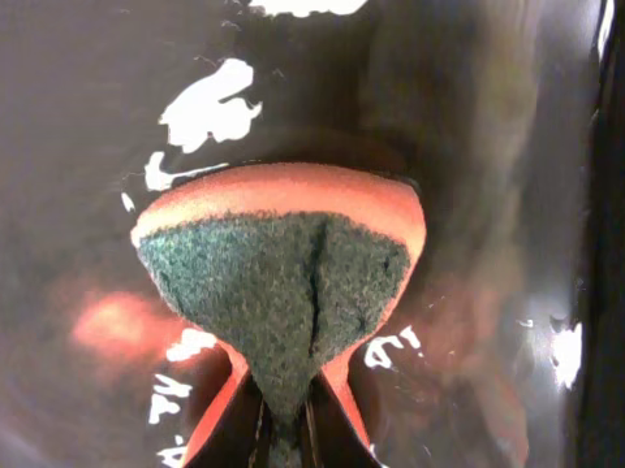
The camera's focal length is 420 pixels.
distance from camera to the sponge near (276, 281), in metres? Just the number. 0.069
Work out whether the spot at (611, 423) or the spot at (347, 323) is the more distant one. spot at (611, 423)
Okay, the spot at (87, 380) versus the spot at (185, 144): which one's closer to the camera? spot at (185, 144)
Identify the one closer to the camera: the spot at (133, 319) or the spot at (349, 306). spot at (349, 306)
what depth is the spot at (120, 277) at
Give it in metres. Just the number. 0.097
